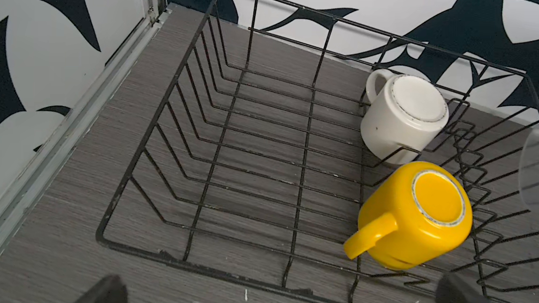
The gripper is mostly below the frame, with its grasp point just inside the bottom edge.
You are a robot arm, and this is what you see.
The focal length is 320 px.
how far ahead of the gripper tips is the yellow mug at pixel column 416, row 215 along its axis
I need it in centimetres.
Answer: ~14.8 centimetres.
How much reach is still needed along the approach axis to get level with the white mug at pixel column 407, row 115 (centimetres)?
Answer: ~26.4 centimetres.
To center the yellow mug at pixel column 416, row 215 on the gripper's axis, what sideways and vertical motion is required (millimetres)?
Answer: Right by 124 millimetres, down by 111 millimetres.
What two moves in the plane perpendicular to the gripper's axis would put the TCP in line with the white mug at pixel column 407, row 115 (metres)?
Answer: Right by 0.152 metres, down by 0.079 metres.
